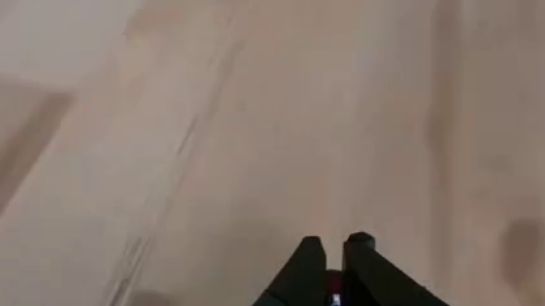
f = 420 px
From where the picture was taken, the point at (313, 57) is about 6.5 inches away.
In this photo, of the point at (254, 189) and the point at (25, 29), the more distant one is the point at (25, 29).
The z-distance from the camera to the point at (188, 84) is 6.1 inches.
The 3D distance between the point at (254, 189) and the point at (261, 43) comes to 2.6 inches.
distance from the point at (21, 49) to the point at (313, 57) is roughly 4.2 inches
The point at (277, 213) is at a depth of 5.0 inches.
